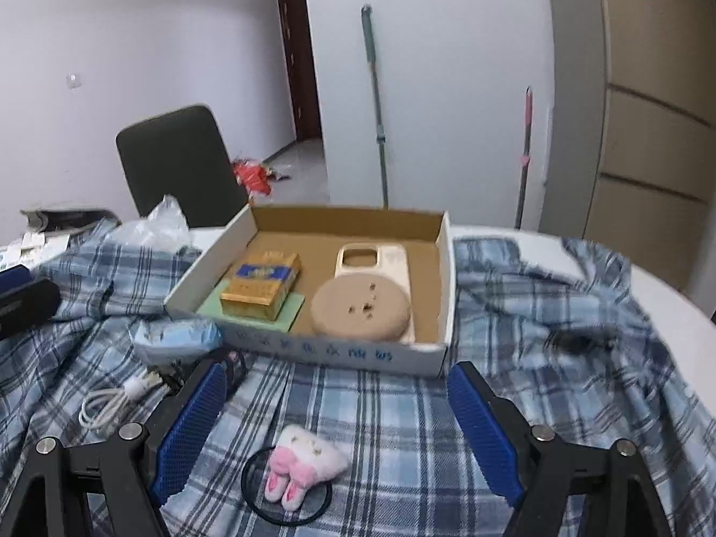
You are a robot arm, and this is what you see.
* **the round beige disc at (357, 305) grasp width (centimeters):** 8
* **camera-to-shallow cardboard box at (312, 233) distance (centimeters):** 39
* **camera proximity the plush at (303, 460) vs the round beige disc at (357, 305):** plush
